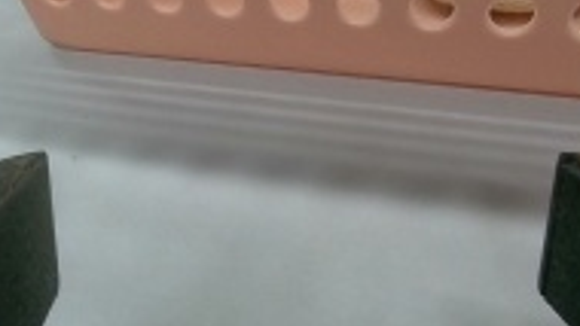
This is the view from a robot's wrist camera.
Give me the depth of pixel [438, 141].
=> It's about 0.144 meters away.
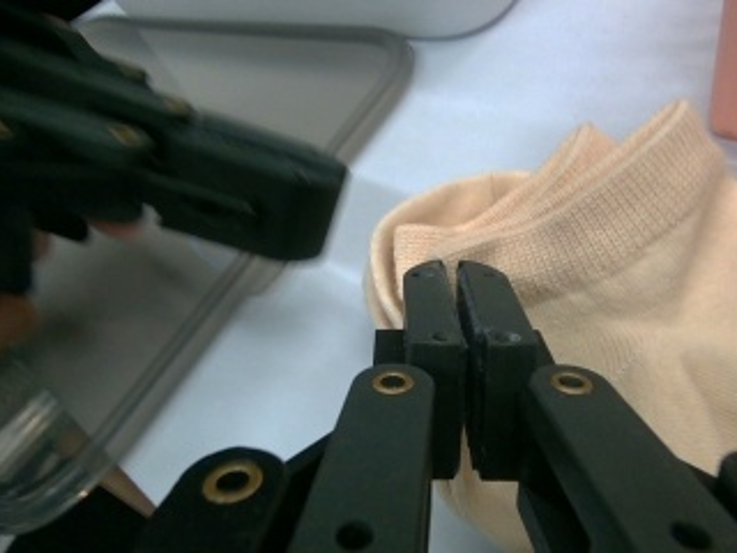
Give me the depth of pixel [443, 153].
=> It's about 0.182 meters away.
